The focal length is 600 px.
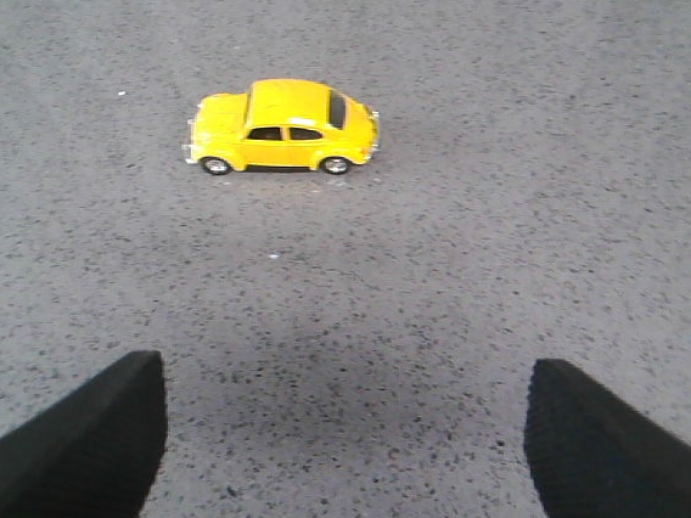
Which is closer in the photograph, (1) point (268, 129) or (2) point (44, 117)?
(1) point (268, 129)

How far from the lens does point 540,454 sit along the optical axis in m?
0.108

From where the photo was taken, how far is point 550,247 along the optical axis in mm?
309

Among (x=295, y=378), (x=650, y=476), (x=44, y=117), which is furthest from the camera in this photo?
(x=44, y=117)

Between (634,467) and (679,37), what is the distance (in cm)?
38.6

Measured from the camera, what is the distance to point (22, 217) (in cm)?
33.5

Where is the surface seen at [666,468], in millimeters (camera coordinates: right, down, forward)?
(41, 27, 77)

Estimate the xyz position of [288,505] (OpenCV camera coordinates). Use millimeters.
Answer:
(-24, 103, 254)

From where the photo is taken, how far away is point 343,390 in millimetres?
277

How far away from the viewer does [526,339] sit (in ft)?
0.935

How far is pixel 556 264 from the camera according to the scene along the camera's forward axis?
0.304 meters

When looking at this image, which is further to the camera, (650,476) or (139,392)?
(139,392)

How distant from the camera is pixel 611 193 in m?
0.324

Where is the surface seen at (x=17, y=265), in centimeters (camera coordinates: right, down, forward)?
(-17.3, 0.3, 32.0)

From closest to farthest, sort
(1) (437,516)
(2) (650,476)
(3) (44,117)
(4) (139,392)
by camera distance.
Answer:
(2) (650,476) < (4) (139,392) < (1) (437,516) < (3) (44,117)

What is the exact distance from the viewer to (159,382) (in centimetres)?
11.2

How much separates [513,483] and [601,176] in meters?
0.173

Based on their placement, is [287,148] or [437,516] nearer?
[437,516]

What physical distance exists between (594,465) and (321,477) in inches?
7.35

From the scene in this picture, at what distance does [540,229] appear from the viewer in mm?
315

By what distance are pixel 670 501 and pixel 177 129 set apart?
342 mm

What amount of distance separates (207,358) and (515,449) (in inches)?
5.76

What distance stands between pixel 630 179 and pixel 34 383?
32.2 centimetres
